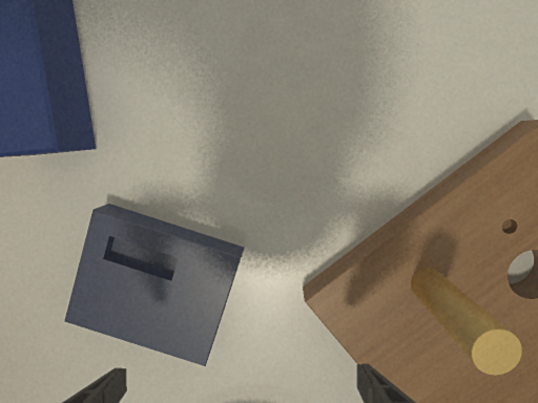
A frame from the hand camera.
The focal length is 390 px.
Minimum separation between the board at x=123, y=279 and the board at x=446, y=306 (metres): 0.033
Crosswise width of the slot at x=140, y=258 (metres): 0.011
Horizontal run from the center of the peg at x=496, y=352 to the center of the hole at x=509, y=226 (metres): 0.042
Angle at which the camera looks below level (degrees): 81
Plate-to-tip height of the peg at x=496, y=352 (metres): 0.057
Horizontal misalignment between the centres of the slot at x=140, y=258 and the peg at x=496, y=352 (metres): 0.128
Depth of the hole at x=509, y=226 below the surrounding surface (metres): 0.004
